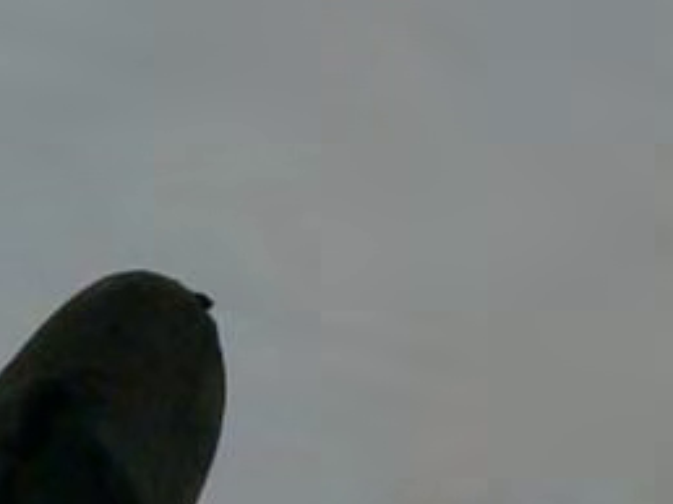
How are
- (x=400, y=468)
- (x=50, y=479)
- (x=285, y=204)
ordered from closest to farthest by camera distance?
1. (x=50, y=479)
2. (x=400, y=468)
3. (x=285, y=204)

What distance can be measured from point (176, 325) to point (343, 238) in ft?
0.56

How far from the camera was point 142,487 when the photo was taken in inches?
3.20

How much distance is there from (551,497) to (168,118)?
14.8 cm

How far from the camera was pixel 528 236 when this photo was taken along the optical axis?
0.863 ft

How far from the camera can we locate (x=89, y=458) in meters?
0.08

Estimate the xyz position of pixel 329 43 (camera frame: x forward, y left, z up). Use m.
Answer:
(0.313, 0.001, 0.061)

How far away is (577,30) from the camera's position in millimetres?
308

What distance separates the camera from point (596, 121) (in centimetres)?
28.5

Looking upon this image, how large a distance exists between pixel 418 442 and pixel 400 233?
58mm

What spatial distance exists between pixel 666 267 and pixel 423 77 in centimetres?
9.1

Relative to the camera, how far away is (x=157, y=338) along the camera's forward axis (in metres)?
0.09

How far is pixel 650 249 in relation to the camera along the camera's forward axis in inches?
10.09

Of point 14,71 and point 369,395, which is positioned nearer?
point 369,395

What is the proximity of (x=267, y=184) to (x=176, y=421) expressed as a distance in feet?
0.63

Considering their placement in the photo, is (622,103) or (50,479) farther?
(622,103)

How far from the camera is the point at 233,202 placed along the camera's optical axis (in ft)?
0.91

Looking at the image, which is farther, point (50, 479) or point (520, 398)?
point (520, 398)

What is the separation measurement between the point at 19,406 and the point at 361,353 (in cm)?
17.2

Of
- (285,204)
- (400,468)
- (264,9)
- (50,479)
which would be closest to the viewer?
(50,479)

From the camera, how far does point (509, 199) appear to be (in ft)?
0.89

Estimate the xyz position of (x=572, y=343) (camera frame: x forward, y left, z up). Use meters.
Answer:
(0.242, -0.055, -0.021)

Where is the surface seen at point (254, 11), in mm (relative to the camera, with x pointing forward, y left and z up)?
(324, 24, 72)
